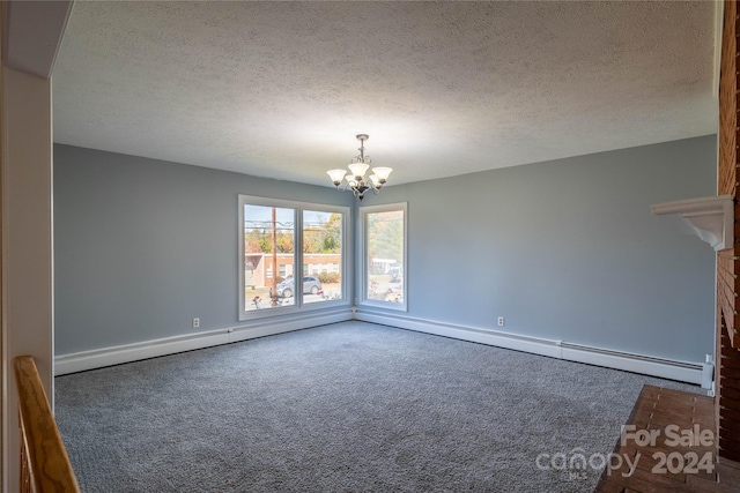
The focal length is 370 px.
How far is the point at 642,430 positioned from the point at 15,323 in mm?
3620

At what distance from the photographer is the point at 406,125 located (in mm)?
3375

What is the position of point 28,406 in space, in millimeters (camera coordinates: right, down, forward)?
(-1060, 498, 1154)

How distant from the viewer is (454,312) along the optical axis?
5656 mm

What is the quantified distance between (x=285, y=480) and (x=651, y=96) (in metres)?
3.66

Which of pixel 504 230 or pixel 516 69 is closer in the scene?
pixel 516 69

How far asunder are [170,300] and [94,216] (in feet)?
4.31

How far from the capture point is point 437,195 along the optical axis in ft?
19.3

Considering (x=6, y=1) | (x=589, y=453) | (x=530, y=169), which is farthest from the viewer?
(x=530, y=169)

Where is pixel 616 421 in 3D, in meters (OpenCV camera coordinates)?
(1.93, 1.37, 2.90)

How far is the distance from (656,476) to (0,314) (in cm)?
341

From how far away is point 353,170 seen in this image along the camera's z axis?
354cm

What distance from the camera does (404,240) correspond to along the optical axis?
250 inches

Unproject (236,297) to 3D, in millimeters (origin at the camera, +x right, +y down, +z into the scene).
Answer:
(-1946, 741, 5422)

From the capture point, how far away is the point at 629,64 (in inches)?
90.9

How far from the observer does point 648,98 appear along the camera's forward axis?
2816mm

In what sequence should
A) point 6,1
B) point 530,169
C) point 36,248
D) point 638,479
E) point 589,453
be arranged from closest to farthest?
point 6,1, point 36,248, point 638,479, point 589,453, point 530,169

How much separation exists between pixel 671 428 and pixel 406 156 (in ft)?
11.3

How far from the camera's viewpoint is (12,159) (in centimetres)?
154

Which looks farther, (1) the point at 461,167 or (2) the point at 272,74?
(1) the point at 461,167

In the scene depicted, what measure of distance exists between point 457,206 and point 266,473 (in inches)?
173

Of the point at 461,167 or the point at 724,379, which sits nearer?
the point at 724,379

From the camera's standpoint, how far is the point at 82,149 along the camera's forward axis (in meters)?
4.14
